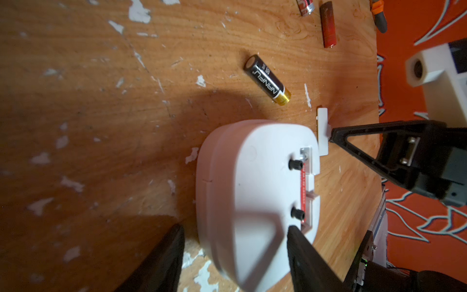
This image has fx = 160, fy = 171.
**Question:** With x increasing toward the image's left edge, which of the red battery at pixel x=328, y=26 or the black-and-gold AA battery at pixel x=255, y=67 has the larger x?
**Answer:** The black-and-gold AA battery.

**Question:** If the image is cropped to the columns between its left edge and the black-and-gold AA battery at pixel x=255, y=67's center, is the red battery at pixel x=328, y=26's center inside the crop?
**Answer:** No.

